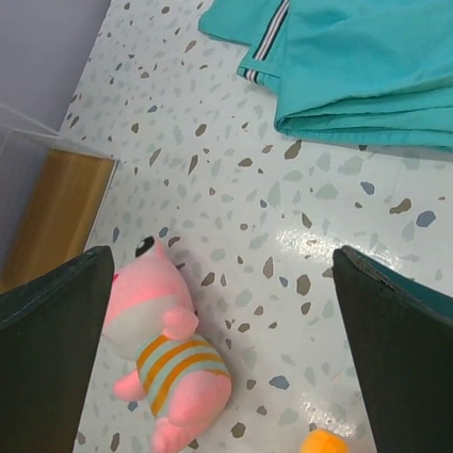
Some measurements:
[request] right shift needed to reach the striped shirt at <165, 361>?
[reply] No
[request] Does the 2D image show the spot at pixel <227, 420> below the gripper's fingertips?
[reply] Yes
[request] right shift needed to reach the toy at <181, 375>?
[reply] No
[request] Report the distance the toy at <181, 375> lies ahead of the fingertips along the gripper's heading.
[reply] 32 mm
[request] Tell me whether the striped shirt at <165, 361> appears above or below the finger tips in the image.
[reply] Below
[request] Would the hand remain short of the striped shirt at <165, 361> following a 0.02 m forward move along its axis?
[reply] Yes
